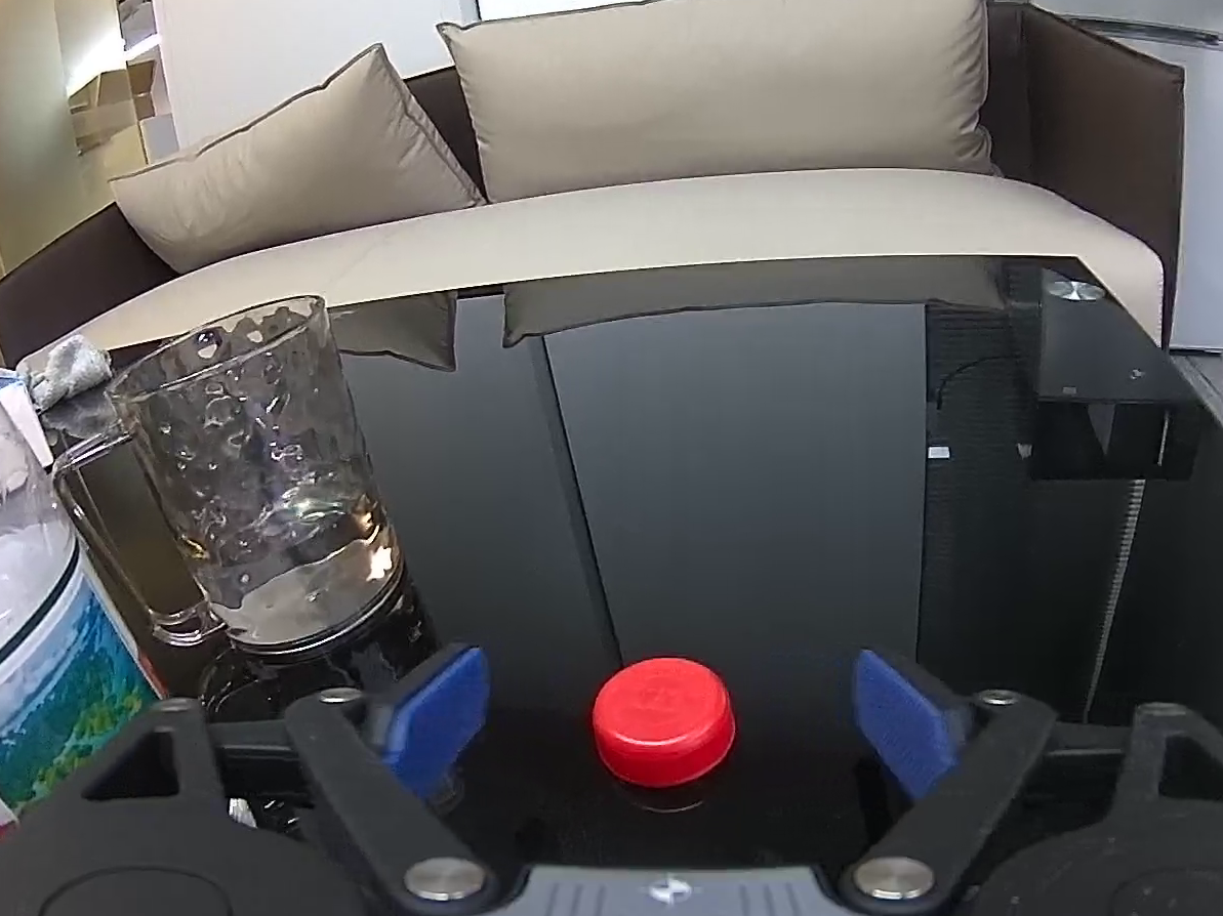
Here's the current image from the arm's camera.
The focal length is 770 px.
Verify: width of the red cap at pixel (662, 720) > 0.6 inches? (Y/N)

Y

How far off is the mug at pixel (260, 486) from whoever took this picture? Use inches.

8.0

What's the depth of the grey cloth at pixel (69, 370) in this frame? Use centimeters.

63.2

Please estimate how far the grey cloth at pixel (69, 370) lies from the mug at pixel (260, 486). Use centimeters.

70.3

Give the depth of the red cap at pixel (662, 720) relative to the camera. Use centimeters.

18.1

